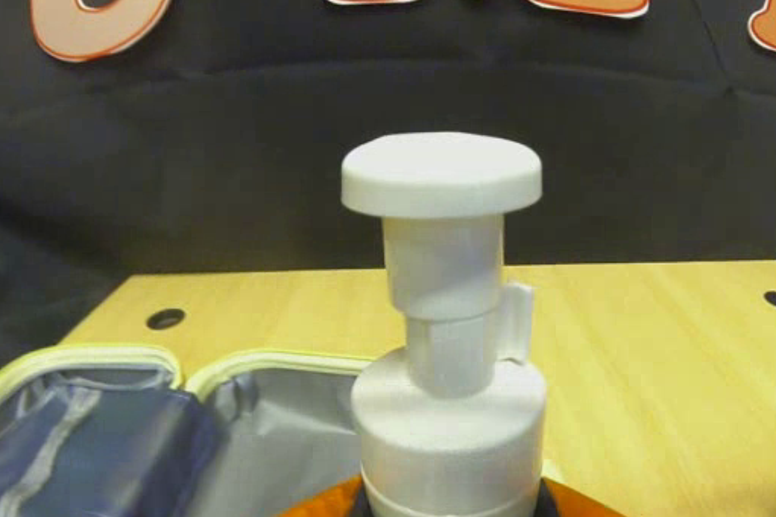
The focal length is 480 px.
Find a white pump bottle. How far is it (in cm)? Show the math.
Pixel: (448, 396)
Edge pixels: (355, 386), (543, 381)
Size in the image = √((543 − 355)² + (386 − 381)²) = 188 px
Actual size ≈ 4.4 cm
Distance = focal length × actual size / size in the image = 480 × 4.4 / 188 = 11.2 cm
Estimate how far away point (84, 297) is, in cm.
66.8
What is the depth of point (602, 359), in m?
0.525
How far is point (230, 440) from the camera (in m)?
0.379
